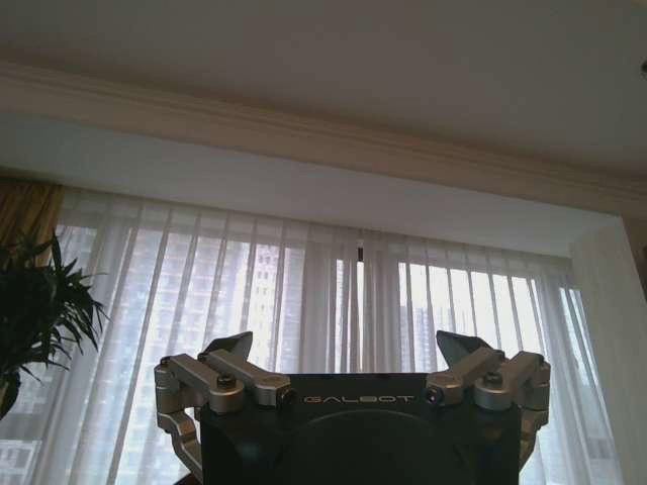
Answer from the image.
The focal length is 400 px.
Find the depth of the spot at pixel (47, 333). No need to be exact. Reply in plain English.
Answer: From where the picture was taken, the spot at pixel (47, 333) is about 5ft away.
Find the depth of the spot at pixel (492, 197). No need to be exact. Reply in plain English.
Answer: From where the picture was taken, the spot at pixel (492, 197) is about 7ft away.
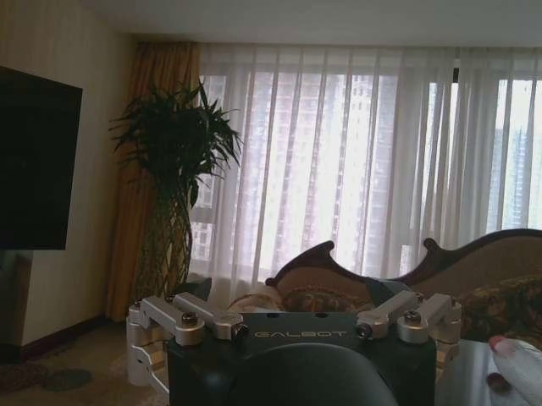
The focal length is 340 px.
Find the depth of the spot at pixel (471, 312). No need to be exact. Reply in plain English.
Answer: From where the picture was taken, the spot at pixel (471, 312) is about 5ft away.
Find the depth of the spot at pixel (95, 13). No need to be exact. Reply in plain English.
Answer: From where the picture was taken, the spot at pixel (95, 13) is about 7ft away.
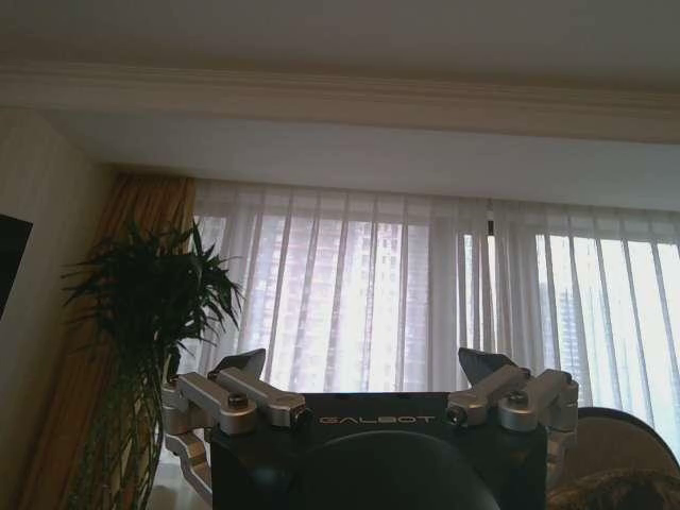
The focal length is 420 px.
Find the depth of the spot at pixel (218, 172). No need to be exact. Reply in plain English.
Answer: From where the picture was taken, the spot at pixel (218, 172) is about 8ft away.
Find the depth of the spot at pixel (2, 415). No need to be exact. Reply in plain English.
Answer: From where the picture was taken, the spot at pixel (2, 415) is about 7ft away.
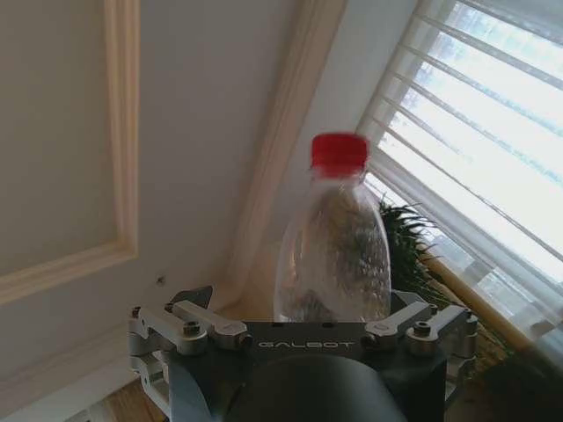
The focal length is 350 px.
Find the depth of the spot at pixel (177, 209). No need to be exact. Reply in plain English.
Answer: From where the picture was taken, the spot at pixel (177, 209) is about 8ft away.
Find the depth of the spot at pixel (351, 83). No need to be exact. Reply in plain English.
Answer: From where the picture was taken, the spot at pixel (351, 83) is about 7ft away.
